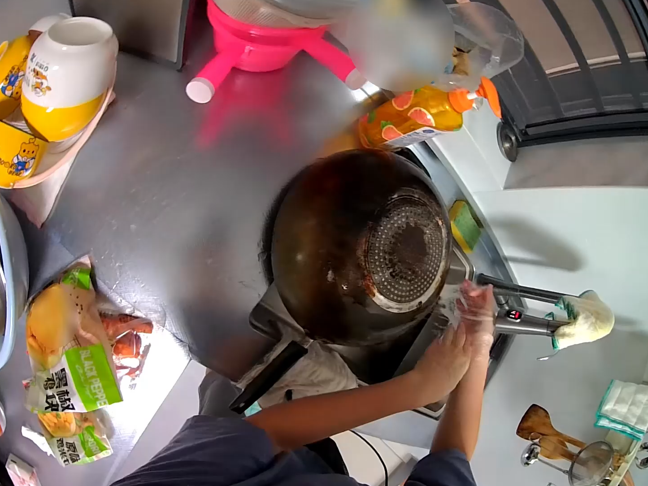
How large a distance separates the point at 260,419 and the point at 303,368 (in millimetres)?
181

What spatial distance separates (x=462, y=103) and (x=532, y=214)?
370 mm

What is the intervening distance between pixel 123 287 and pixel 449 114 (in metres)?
0.610

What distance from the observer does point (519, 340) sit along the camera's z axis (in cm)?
68.4

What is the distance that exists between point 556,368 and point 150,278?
0.930 meters

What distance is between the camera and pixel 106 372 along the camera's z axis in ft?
0.803

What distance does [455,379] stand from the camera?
33.0 centimetres

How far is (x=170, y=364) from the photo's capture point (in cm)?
38.3

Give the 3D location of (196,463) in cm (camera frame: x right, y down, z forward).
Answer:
(-12.4, 21.9, 18.7)

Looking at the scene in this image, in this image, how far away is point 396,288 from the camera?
374 mm

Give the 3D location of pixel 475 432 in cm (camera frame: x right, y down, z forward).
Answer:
(26.1, 31.6, 33.2)

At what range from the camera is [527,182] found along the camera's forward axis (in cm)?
48.5

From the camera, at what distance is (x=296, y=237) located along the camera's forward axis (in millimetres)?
387

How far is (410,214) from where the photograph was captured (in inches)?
14.97

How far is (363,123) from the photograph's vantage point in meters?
0.477

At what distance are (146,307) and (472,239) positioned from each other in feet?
2.281

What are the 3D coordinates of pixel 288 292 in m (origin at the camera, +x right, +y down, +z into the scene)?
(-0.051, 0.072, 0.396)
